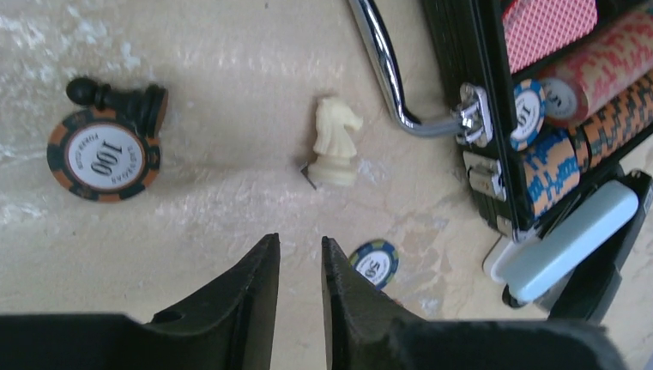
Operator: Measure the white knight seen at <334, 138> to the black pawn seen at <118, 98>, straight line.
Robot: 9.2 cm
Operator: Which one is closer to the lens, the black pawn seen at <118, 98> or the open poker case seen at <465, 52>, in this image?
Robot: the black pawn
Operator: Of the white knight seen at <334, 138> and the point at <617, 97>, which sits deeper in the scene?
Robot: the point at <617, 97>
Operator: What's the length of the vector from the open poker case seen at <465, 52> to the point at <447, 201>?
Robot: 10.5 cm
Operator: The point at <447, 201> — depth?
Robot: 24.6 cm
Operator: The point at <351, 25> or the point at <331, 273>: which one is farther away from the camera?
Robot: the point at <351, 25>
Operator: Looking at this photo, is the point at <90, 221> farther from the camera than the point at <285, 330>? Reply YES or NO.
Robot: NO
